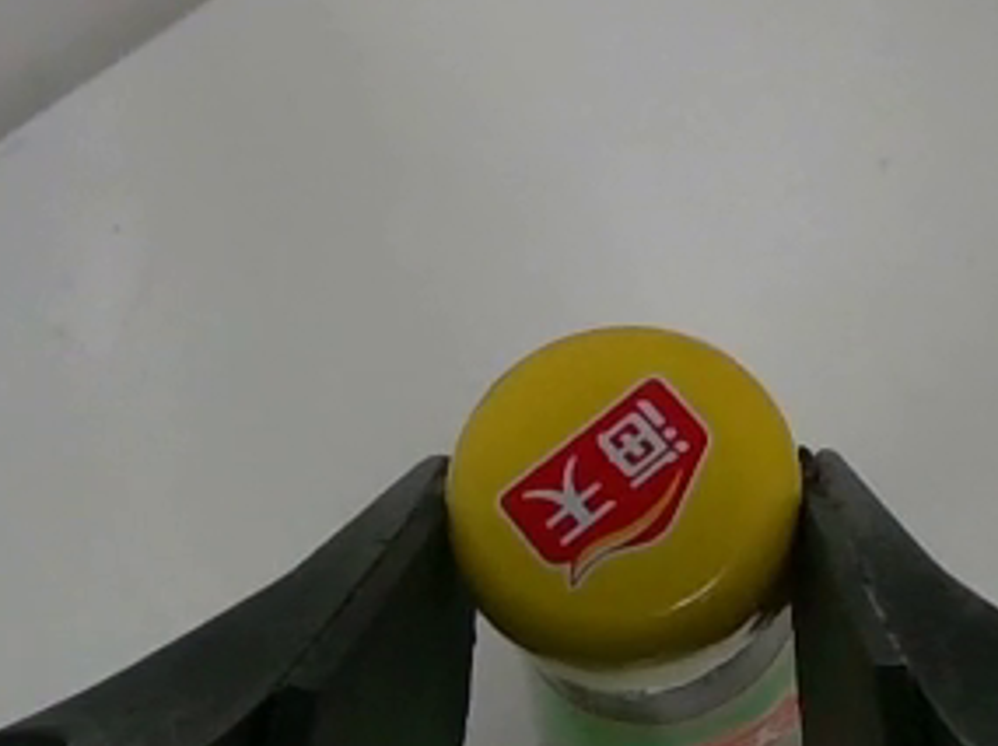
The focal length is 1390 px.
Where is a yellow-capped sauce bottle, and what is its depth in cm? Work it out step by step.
Pixel: (628, 478)
Opposite edges: (487, 618), (785, 609)
Span in pixels = sqrt((785 - 487)^2 + (618 - 609)^2) = 298 px
Real span: about 2.7 cm
Depth = focal length * real span / span in pixels = 1390 * 2.7 / 298 = 12.6 cm
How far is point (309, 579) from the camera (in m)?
0.108
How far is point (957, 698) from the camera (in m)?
0.082
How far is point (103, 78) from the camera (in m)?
0.459
